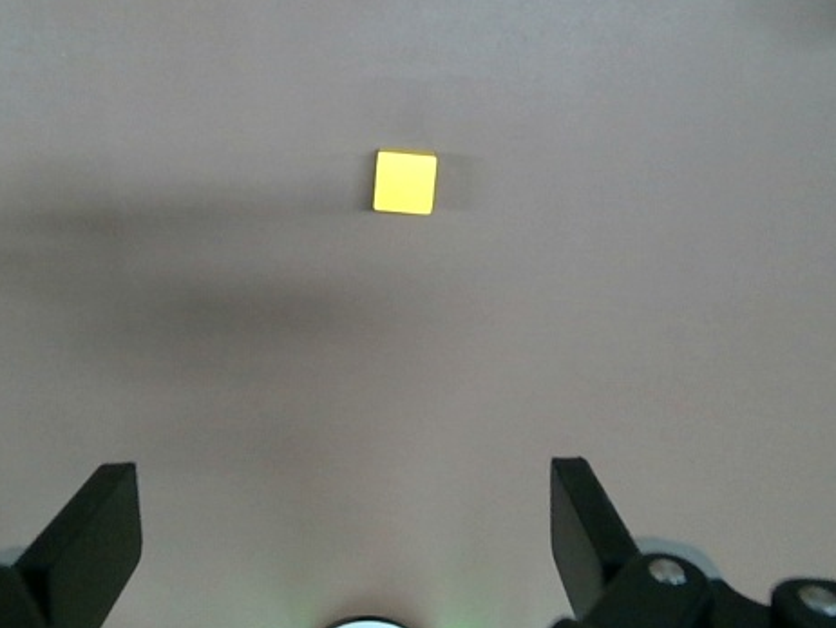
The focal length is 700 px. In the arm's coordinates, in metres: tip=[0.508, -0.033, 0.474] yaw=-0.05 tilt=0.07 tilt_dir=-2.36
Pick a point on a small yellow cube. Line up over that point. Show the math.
Small yellow cube: pixel (406, 174)
Spot straight below the gripper: (398, 203)
Gap right in the image ≈ 0.007 m
Gap up in the image ≈ 0.024 m
Image right, in the arm's axes = (cos(yaw), sin(yaw)) = (cos(-0.05), sin(-0.05)) = (0.999, -0.050)
Image up, in the arm's axes = (-sin(yaw), cos(yaw)) = (0.050, 0.999)
Move = gap right · image right + gap up · image up = 0.007 · (0.999, -0.050) + 0.024 · (0.050, 0.999) = (0.008, 0.024) m
Target = tip + move = (0.508, -0.033) + (0.008, 0.024) = (0.516, -0.009) m
Distance to move = √(0.008² + 0.024²) = 0.025 m
Already lined up (within 0.02 m)? 0.025 ≥ 0.02, so no
